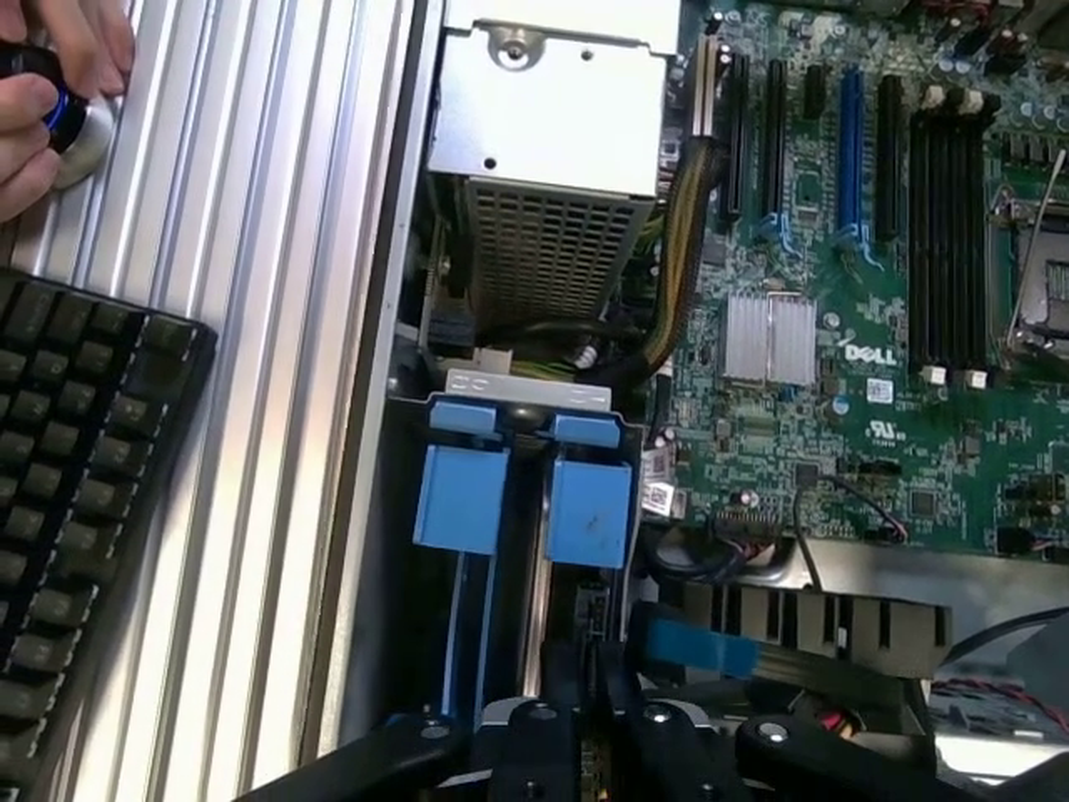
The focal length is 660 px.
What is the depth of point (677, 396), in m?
0.317
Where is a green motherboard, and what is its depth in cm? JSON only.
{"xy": [962, 455], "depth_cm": 31.8}
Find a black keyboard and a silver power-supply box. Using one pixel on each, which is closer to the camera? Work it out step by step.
Black keyboard: pixel (102, 375), depth ~ 29.5 cm
Silver power-supply box: pixel (552, 87), depth ~ 18.0 cm
Comparison: 18.0 < 29.5
Closer: silver power-supply box
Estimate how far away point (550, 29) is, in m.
0.181
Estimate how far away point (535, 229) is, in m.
0.203
